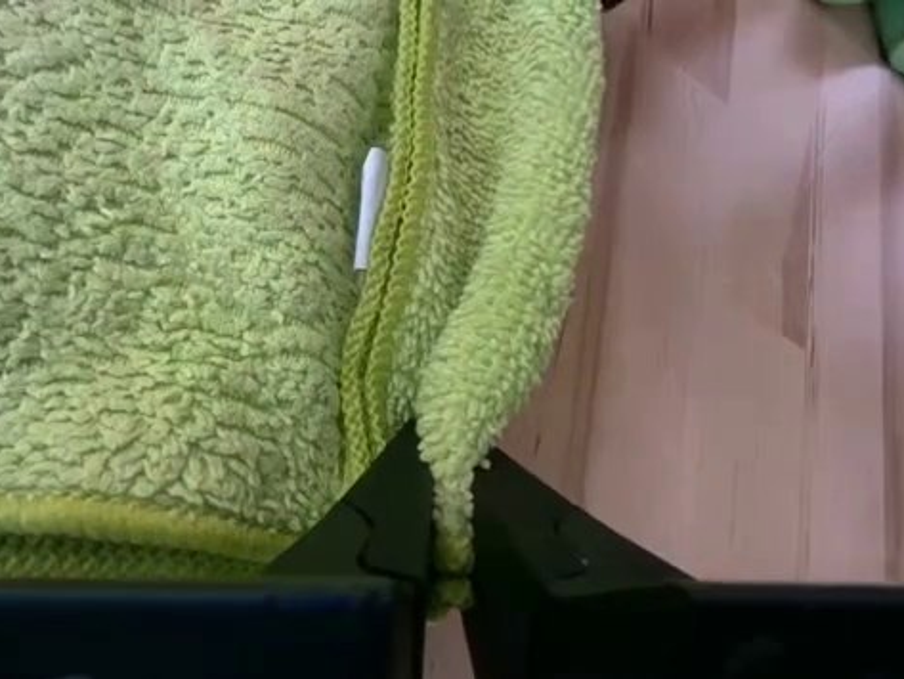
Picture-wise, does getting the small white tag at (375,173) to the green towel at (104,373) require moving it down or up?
down

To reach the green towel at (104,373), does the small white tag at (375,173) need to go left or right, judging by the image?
left

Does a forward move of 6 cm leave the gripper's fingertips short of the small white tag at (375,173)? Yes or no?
no

